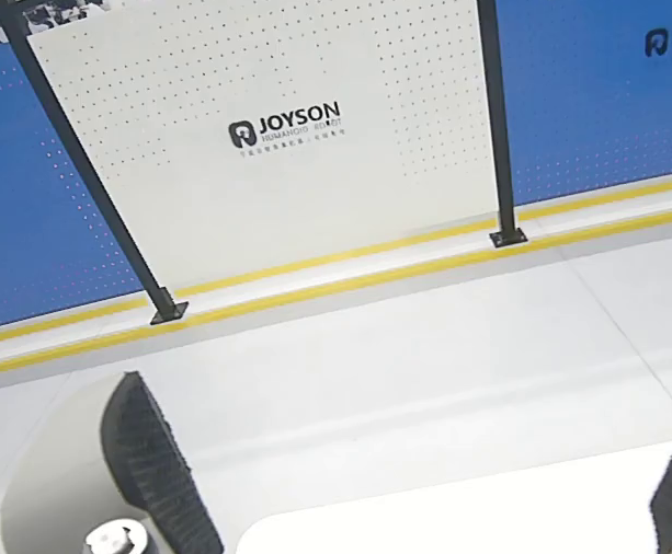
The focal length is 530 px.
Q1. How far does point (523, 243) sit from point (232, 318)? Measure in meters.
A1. ~1.15 metres

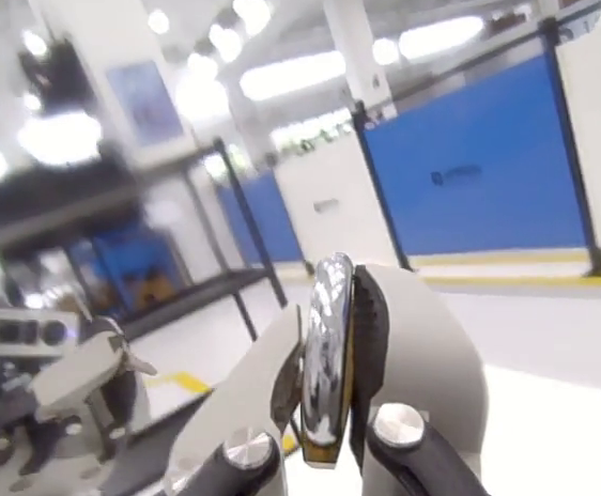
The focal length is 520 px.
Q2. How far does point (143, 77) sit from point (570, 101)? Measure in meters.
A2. ~2.49 metres

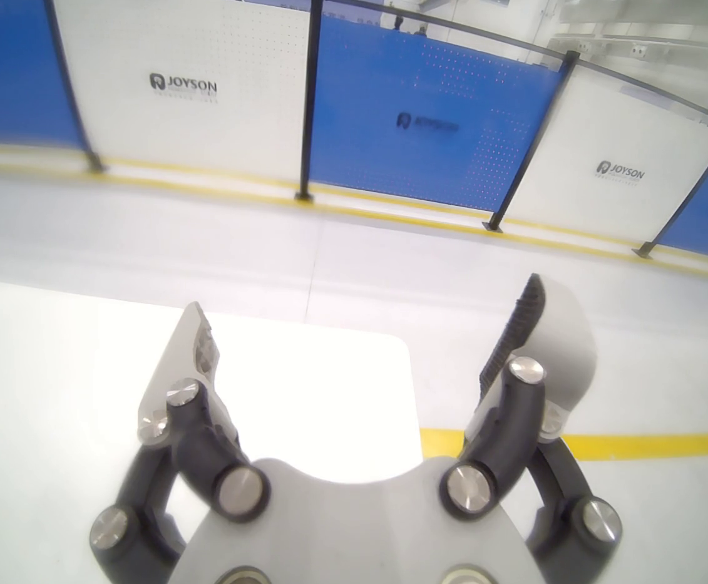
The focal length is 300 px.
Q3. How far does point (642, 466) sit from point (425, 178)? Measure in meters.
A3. ~1.85 metres

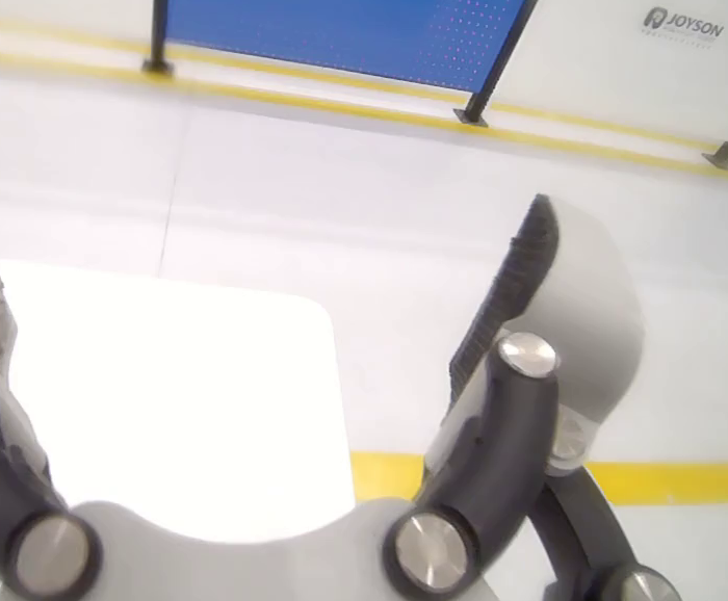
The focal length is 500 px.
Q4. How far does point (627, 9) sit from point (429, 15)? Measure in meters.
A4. ~0.84 metres

